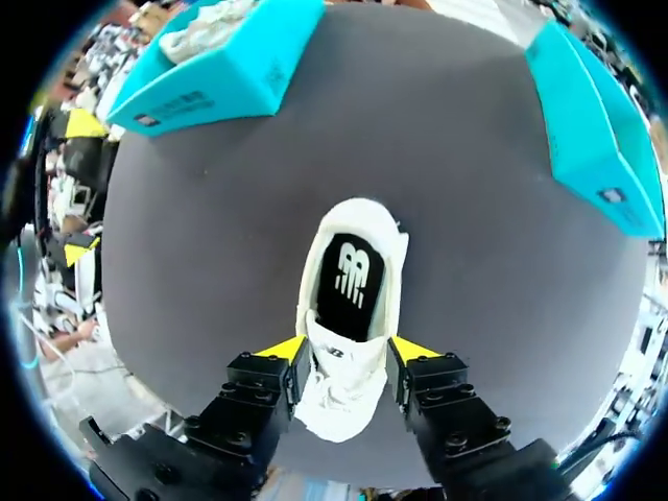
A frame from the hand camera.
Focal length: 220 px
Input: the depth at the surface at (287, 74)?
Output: Approx. 22 cm.
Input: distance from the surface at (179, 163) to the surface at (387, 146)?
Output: Approx. 34 cm.
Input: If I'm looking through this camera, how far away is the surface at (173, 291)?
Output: Approx. 28 cm.
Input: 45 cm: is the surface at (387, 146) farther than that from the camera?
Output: No.
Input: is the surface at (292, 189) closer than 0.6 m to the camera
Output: Yes.
